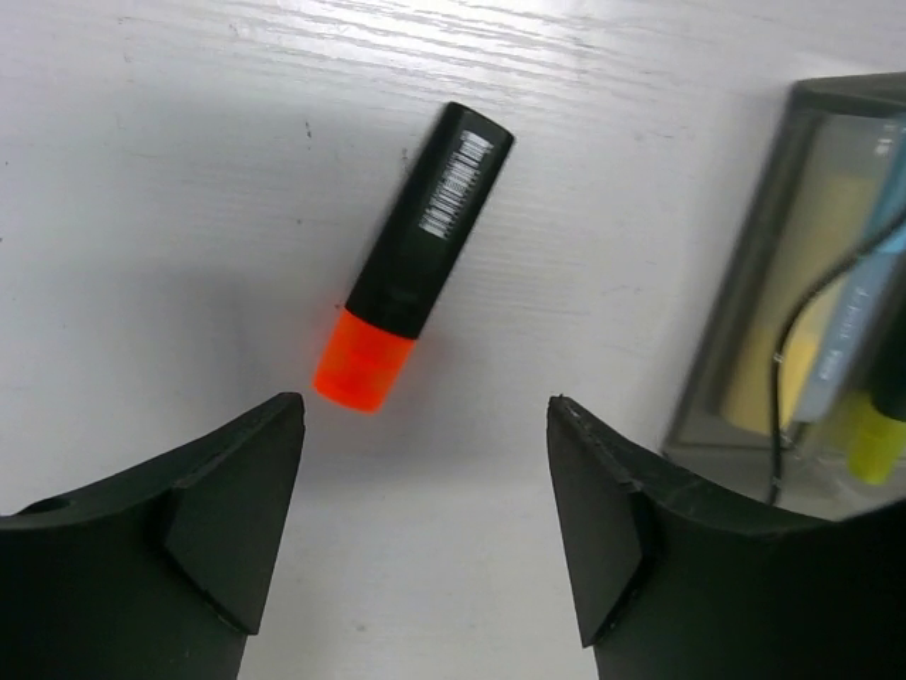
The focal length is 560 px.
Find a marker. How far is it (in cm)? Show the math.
Position in the image: (445, 191)
Edge pixels: (340, 402), (483, 116)
Size in pixels = √((483 - 340)² + (402 - 116)²) = 320 px
Actual size ≈ 10.3 cm
Depth = focal length × actual size / size in pixels = 560 × 10.3 / 320 = 18.0 cm
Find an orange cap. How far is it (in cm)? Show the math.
Position in the image: (363, 360)
Edge pixels: (325, 349), (394, 379)
Size in pixels = √((394 - 325)² + (379 - 349)²) = 75 px
Actual size ≈ 2.6 cm
Depth = focal length × actual size / size in pixels = 560 × 2.6 / 75 = 19.4 cm
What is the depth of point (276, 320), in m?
0.193
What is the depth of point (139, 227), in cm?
17.3
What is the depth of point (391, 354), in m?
0.188
